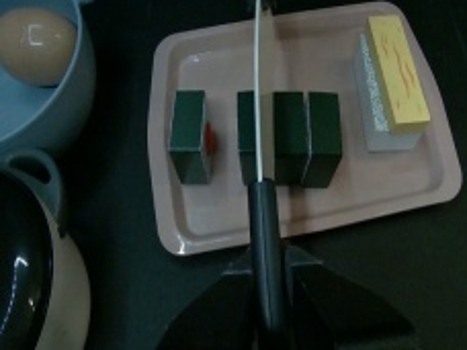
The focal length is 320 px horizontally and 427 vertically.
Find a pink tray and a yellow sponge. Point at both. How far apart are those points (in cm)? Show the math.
Pink tray: pixel (320, 48), depth ≈ 27.9 cm
Yellow sponge: pixel (402, 97), depth ≈ 22.4 cm
Gap in the image plane ≈ 6.6 cm
Depth gap = 27.9 − 22.4 = 5.5 cm
Total distance = √(gap in the image plane² + depth gap²) = √(6.6² + 5.5²) = 8.6 cm
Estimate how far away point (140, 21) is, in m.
0.29
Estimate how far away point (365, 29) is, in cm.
25.4
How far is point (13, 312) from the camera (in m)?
0.14
